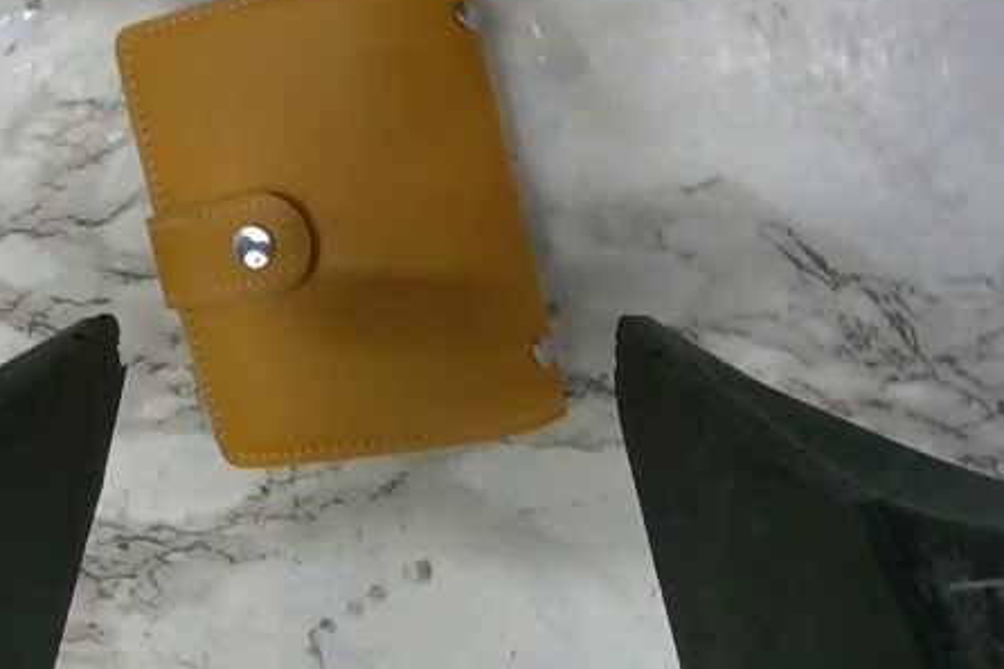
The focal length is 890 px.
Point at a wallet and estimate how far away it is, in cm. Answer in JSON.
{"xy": [338, 224], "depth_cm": 18.7}
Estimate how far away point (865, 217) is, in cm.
18.3
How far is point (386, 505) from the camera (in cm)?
21.5
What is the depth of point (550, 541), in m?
0.21
